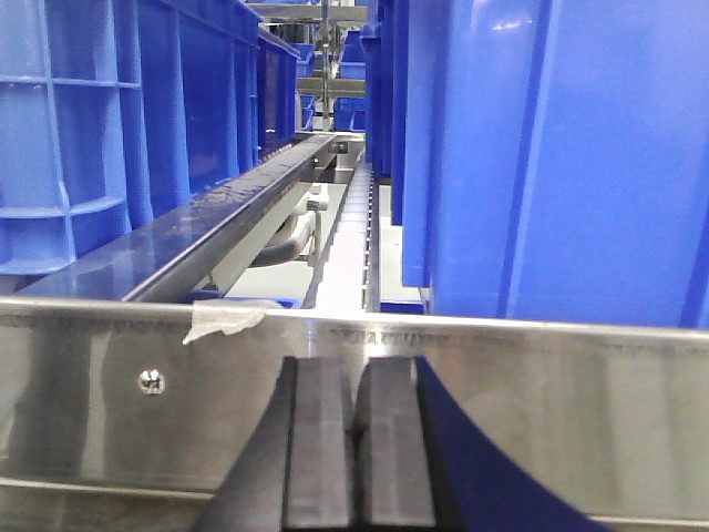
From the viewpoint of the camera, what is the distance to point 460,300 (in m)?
0.207

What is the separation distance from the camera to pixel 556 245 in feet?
0.656

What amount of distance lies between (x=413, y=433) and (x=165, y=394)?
12.5 centimetres

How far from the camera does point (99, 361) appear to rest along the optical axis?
19.3 centimetres

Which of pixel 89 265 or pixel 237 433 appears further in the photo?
pixel 89 265

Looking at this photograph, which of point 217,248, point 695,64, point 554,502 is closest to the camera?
point 554,502

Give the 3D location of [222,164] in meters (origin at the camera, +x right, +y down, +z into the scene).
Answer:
(-0.114, -0.072, 0.476)

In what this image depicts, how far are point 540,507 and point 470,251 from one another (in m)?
0.143

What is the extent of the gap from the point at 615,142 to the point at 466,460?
0.471ft

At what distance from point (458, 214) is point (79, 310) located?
0.478 ft

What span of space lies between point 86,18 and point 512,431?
241 mm

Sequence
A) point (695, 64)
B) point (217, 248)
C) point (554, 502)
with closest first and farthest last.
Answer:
1. point (554, 502)
2. point (695, 64)
3. point (217, 248)

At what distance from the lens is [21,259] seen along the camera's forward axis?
0.731 feet

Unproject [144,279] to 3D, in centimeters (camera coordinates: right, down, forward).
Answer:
(-9.3, 1.4, 24.6)

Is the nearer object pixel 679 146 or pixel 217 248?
pixel 679 146

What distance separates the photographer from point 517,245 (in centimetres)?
20.3

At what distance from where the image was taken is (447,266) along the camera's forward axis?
0.685ft

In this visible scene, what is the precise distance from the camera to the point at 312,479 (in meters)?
0.077

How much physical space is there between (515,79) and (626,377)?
4.27 inches

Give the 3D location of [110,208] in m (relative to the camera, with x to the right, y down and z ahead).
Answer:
(-0.114, -0.018, 0.259)

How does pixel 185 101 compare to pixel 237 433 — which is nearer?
pixel 237 433

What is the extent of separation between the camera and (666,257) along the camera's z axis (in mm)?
204

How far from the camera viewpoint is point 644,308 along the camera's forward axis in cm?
20.3
